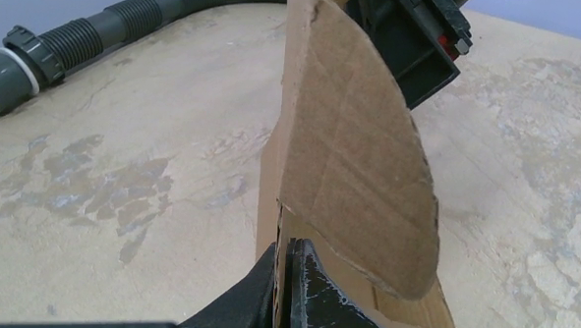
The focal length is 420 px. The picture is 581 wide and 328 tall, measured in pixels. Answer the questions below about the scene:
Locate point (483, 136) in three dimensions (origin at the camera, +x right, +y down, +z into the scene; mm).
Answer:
(188, -27, 402)

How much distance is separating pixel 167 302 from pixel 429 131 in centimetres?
28.3

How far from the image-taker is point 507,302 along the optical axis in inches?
10.70

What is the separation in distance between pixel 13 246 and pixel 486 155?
0.404 meters

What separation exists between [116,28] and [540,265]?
53.4 cm

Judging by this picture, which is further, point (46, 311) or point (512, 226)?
point (512, 226)

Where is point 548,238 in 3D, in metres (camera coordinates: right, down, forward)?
(0.197, 0.057, 0.308)

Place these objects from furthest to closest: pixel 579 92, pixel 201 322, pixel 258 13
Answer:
pixel 258 13 → pixel 579 92 → pixel 201 322

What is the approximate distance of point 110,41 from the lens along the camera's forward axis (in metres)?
0.546

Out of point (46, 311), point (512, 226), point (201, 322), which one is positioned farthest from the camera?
point (512, 226)

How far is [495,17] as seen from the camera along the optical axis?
59.7 cm

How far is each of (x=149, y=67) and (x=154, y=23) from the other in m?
0.097

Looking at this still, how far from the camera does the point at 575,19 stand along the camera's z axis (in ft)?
1.874

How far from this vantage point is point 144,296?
0.294 metres

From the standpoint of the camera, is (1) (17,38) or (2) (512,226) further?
(1) (17,38)

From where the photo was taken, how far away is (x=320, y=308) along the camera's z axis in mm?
90

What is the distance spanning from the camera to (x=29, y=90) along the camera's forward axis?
1.566 ft

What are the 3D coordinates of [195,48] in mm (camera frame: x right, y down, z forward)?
(-123, -150, 563)

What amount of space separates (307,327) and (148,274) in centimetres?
25.6

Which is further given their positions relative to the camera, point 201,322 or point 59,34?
point 59,34

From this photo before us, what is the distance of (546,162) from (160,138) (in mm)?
365

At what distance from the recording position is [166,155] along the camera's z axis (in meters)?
0.405

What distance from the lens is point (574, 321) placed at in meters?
0.258
